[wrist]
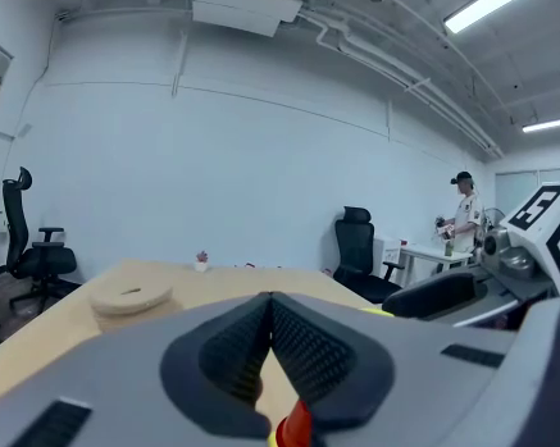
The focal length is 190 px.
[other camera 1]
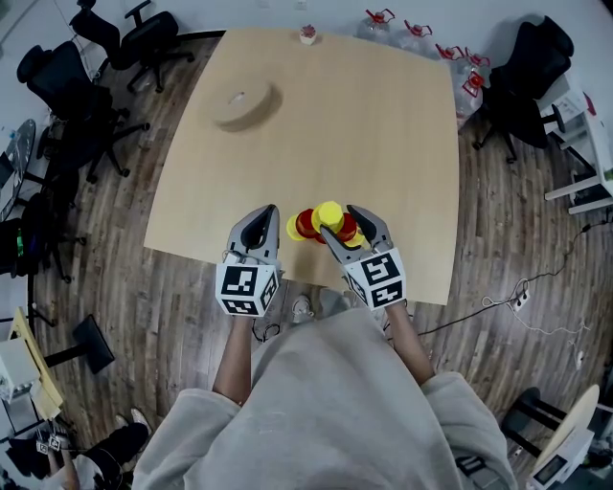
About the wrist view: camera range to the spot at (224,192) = 1.67 m
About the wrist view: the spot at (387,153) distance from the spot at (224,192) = 2.06 m
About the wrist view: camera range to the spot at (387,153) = 2.22 m
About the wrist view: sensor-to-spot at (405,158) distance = 2.33 m
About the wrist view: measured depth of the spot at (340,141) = 1.99 m
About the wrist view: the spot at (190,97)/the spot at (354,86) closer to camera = the spot at (190,97)
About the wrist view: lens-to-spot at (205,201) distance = 1.63 m
